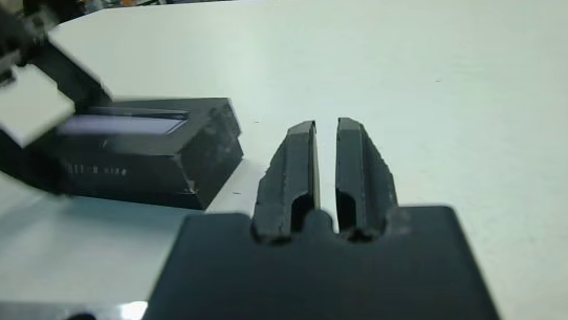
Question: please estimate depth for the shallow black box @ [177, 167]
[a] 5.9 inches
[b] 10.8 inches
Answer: a

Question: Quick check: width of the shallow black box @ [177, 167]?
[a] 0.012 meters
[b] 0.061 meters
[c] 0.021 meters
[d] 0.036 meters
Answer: b

